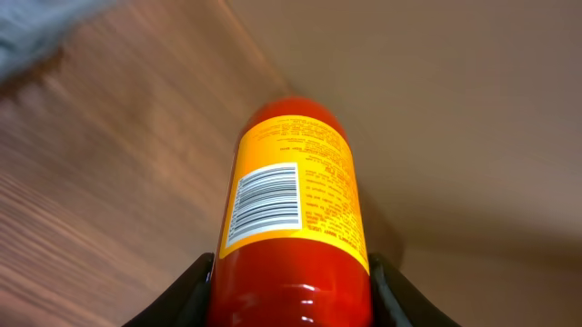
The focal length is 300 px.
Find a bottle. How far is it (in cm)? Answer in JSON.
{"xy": [289, 277], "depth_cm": 6.7}
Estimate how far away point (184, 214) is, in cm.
54.3
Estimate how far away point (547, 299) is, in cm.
80.8
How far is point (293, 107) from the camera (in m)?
0.111
